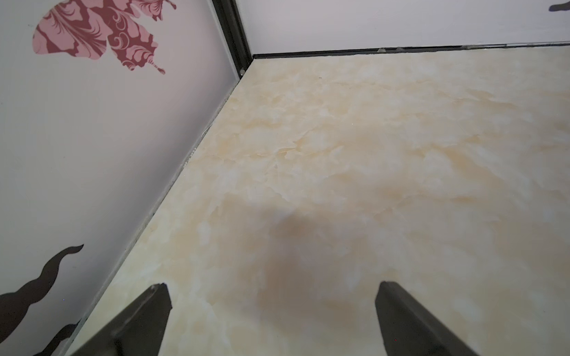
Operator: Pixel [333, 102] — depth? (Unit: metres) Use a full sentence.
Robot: Pixel [333, 102] is at a depth of 0.320 metres.
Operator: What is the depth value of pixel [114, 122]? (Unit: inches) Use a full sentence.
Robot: The distance between the lens and pixel [114, 122] is 10.7 inches.
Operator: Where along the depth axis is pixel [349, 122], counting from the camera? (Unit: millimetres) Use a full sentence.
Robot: Along the camera's viewing axis, pixel [349, 122] is 294 millimetres out.
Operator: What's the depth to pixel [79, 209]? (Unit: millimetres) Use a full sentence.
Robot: The z-distance from the camera to pixel [79, 209] is 251 millimetres.
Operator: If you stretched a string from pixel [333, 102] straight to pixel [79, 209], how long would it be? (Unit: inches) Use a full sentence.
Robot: From pixel [333, 102] to pixel [79, 209] it is 13.3 inches.
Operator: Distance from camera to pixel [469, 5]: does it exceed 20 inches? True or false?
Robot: false
